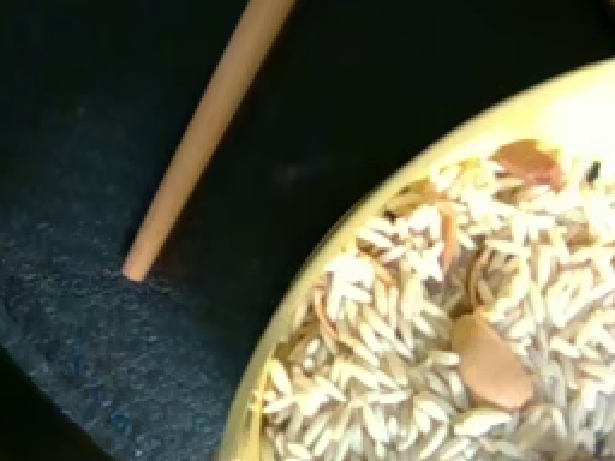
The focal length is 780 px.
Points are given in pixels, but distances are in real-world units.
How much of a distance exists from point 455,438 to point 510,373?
0.014m

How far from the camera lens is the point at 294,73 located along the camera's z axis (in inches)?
5.41

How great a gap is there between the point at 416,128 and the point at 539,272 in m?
0.033

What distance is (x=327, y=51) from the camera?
138 millimetres

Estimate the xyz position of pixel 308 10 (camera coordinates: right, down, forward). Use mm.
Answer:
(0, -37, 136)

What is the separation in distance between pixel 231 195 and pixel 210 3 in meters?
0.033

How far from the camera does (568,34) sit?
0.475 ft

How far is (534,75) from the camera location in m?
0.145

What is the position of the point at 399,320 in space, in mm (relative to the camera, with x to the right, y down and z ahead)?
(14, 15, 128)

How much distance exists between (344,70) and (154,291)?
0.169 ft

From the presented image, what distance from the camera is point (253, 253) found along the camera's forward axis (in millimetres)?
141

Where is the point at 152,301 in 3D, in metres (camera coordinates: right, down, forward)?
(-0.028, 0.013, 0.140)

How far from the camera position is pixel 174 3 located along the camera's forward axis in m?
0.131

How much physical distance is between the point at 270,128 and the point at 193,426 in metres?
0.057

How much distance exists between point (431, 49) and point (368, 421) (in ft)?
0.212

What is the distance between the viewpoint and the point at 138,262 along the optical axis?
138mm

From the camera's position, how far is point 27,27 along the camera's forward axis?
128 mm

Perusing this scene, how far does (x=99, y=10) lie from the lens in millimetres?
129
